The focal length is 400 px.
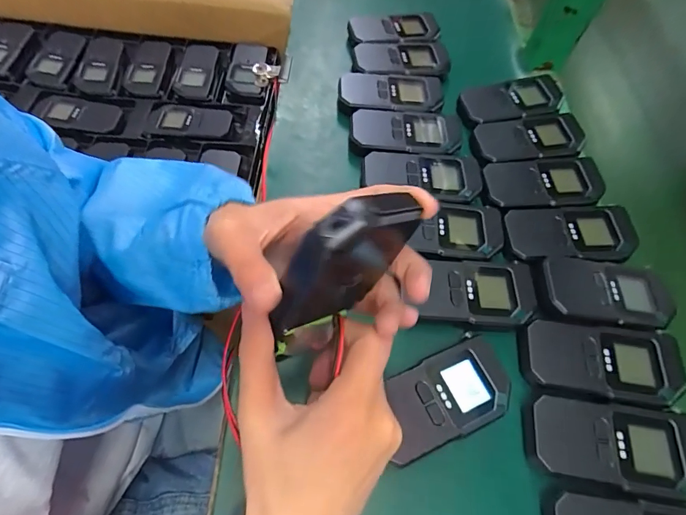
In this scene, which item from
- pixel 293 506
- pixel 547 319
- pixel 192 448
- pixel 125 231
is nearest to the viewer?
pixel 293 506

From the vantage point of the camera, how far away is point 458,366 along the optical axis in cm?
30.2

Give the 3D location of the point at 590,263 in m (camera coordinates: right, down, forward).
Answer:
(0.215, 0.005, 0.354)

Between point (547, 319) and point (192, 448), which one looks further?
point (192, 448)

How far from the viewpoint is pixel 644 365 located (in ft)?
1.13

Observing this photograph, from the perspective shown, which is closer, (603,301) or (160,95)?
(603,301)

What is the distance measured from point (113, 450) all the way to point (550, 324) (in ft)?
1.25

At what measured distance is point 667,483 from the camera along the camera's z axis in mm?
275

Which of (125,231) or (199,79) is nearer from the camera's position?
(125,231)

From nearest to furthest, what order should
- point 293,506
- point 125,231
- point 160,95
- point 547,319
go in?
point 293,506
point 125,231
point 547,319
point 160,95

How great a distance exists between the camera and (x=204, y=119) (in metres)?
0.55

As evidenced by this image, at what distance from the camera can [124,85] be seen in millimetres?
573

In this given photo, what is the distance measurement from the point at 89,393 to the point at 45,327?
0.08 metres

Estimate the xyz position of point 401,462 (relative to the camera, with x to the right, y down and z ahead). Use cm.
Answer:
(3.8, 13.3, 26.0)

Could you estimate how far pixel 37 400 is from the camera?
238mm

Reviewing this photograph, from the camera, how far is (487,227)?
1.223ft

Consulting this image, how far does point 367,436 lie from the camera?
19.1 cm

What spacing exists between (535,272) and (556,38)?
0.989ft

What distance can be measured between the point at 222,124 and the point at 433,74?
0.29m

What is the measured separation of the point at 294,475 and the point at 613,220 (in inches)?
14.11

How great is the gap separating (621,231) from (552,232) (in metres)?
0.07

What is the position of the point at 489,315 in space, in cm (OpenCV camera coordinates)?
(11.9, 4.7, 32.8)

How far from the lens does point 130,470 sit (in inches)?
14.22
